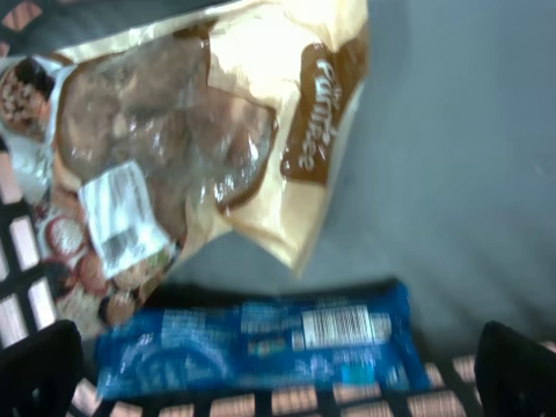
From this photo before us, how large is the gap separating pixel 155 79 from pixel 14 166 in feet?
0.281

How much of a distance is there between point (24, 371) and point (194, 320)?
13.0cm

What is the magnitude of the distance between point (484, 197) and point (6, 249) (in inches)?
10.39

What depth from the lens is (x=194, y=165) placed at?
7.45 inches

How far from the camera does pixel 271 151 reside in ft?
0.619

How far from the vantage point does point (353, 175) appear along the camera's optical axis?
226 mm

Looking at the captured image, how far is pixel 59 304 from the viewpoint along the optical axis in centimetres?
17.7

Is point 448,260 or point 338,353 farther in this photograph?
point 448,260

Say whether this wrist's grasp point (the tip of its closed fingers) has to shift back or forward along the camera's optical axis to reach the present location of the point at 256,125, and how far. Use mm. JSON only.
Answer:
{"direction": "forward", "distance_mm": 94}

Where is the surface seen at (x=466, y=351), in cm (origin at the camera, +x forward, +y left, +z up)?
(23.6, -11.9, -9.0)

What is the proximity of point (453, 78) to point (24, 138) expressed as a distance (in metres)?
0.238

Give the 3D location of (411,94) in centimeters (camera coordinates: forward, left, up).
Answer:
(22.0, -7.8, 6.7)

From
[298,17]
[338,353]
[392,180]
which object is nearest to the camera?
[298,17]

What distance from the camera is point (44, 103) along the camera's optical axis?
0.192 meters

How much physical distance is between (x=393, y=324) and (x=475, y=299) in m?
0.066

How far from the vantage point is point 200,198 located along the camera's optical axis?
0.640 ft

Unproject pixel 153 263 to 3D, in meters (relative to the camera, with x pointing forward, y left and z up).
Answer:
(0.186, 0.062, -0.027)

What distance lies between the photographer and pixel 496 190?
228 mm

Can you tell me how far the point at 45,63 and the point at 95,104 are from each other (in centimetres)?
4.2

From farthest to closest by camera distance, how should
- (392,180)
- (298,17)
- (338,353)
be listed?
(392,180), (338,353), (298,17)

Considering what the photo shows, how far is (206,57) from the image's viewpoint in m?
0.178

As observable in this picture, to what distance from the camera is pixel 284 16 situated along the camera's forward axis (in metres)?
0.177

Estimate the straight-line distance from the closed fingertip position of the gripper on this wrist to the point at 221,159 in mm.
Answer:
115

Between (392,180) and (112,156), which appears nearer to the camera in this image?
(112,156)

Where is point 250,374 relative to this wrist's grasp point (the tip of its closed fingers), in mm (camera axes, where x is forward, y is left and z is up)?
(107, 13, -56)

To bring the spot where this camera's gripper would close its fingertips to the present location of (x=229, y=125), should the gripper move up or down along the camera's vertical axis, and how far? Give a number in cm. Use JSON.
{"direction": "up", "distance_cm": 7.5}
